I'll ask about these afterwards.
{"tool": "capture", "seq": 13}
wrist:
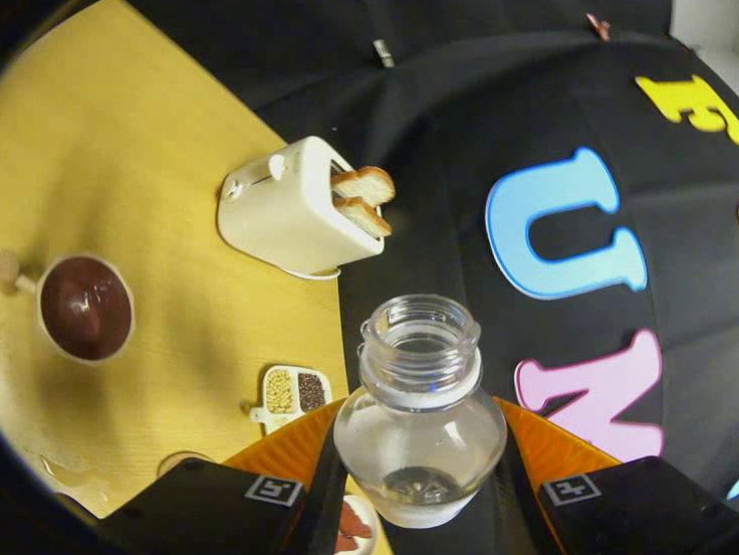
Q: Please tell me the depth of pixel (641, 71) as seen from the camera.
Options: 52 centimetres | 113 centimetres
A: 52 centimetres
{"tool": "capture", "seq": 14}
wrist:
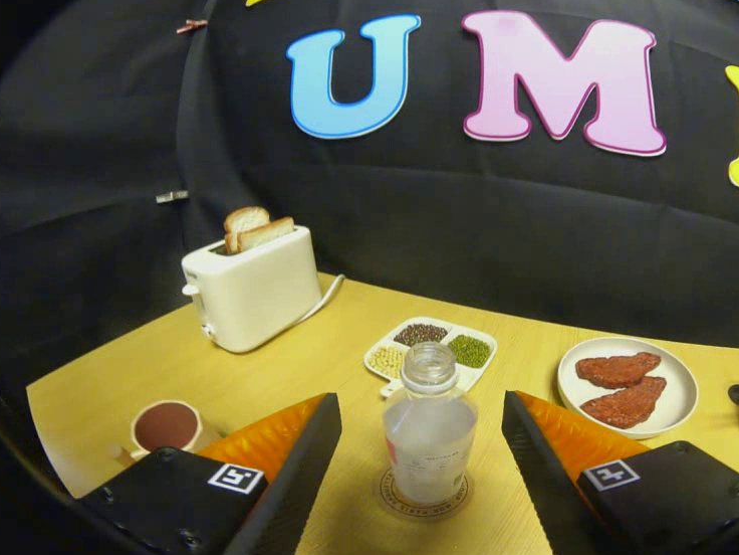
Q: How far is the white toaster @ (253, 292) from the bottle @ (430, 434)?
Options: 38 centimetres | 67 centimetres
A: 38 centimetres
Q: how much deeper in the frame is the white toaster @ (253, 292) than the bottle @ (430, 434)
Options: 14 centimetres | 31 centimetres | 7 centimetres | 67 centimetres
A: 31 centimetres
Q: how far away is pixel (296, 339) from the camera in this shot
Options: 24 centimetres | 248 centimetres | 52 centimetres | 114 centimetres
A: 52 centimetres
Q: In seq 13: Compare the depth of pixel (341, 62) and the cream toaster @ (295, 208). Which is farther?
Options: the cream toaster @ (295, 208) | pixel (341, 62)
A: pixel (341, 62)
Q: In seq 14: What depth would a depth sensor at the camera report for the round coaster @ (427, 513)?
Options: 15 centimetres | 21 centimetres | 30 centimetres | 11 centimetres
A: 21 centimetres
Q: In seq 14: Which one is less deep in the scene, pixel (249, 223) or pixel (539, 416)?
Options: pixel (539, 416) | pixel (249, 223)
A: pixel (539, 416)
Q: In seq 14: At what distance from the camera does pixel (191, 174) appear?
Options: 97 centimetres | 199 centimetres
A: 97 centimetres
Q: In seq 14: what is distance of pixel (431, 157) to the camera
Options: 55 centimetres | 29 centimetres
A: 55 centimetres
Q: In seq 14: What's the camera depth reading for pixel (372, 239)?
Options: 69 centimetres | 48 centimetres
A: 69 centimetres
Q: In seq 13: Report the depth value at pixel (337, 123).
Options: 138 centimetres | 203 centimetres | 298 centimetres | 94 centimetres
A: 94 centimetres
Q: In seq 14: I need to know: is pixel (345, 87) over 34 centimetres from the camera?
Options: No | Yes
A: Yes
